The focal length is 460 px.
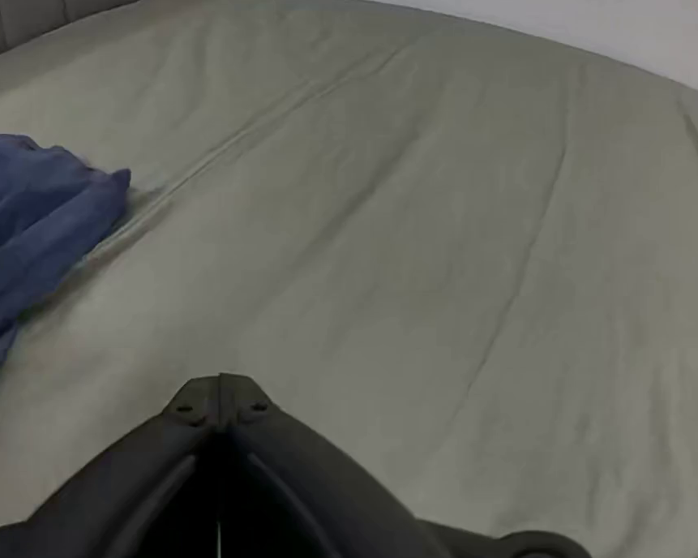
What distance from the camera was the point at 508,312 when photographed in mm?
307

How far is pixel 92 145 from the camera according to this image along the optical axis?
0.379 metres

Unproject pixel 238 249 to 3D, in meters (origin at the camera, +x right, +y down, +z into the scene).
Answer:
(-0.076, -0.020, 0.313)

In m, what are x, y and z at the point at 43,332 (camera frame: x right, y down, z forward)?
(-0.181, 0.040, 0.237)

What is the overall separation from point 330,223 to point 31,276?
218 millimetres

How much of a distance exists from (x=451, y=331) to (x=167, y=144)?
298 mm

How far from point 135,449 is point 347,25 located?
781mm

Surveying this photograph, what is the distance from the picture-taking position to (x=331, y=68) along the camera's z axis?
55.8cm

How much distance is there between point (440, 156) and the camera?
1.416 ft

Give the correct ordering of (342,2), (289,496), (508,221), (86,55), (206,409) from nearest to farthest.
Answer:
(289,496) → (206,409) → (508,221) → (86,55) → (342,2)

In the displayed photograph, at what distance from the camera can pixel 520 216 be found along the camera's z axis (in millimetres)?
382

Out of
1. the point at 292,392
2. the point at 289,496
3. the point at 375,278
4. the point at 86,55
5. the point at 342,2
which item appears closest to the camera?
the point at 289,496

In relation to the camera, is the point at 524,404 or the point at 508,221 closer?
the point at 524,404

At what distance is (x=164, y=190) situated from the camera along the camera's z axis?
345 mm

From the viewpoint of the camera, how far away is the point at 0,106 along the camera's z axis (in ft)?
1.379

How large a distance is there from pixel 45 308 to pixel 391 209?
0.868ft

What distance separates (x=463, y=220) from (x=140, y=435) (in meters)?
0.323

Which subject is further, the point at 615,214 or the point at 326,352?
the point at 615,214

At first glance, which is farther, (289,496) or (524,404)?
(524,404)

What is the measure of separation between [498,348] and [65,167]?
348mm

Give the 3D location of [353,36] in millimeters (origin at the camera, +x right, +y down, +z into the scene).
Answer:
(23, -377, 667)

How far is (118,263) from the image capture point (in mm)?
285

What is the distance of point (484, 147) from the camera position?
45.5 centimetres
